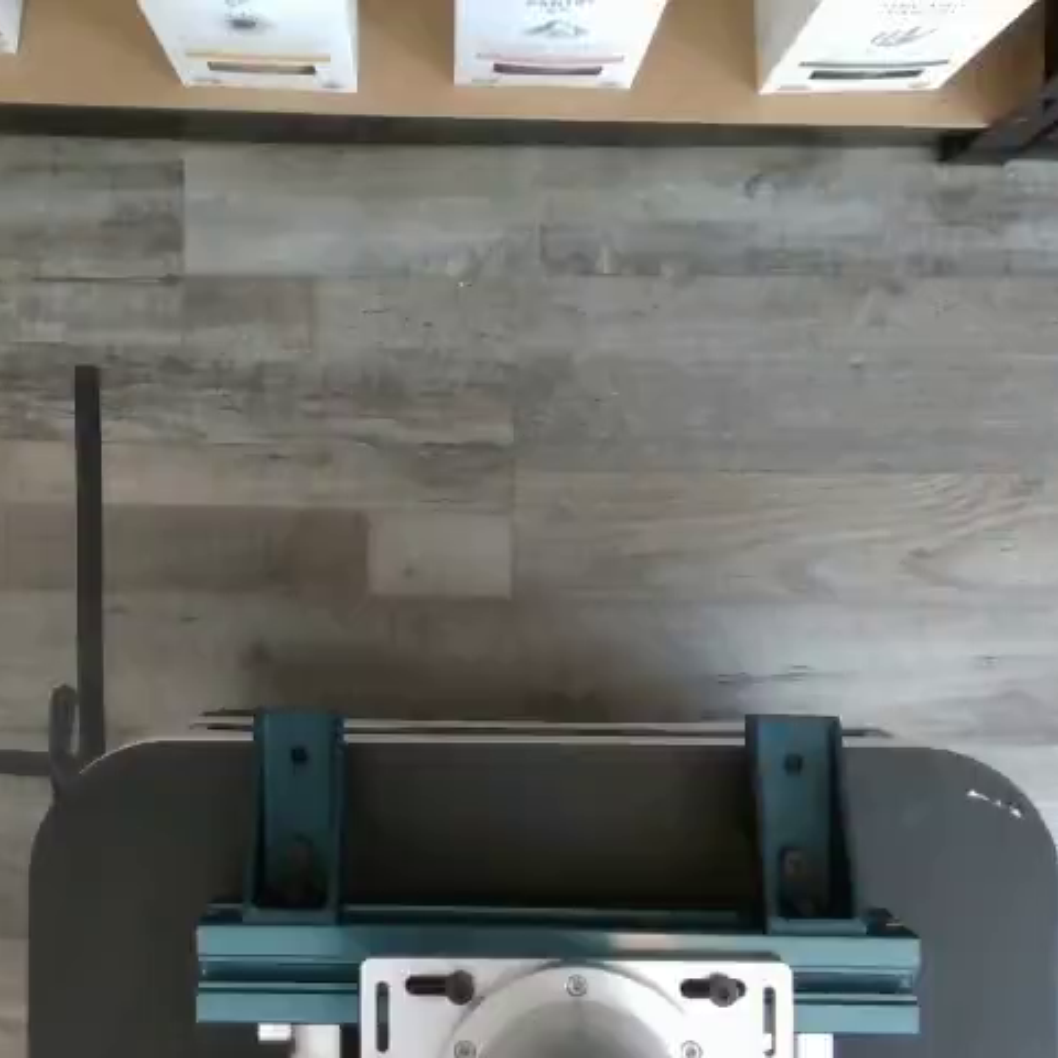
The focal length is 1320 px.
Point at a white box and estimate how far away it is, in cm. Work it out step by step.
Position in the image: (219, 42)
Endpoints: (162, 46), (355, 46)
Apparent size = 355 - 162 = 193 px
Physical size ≈ 12.2 cm
Distance from the camera = focal length * physical size / apparent size = 1320 * 12.2 / 193 = 83.4 cm
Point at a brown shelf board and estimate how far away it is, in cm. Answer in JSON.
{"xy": [91, 54], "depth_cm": 91.8}
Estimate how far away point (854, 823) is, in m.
0.651
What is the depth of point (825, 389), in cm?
97.6
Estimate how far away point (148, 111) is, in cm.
93.0
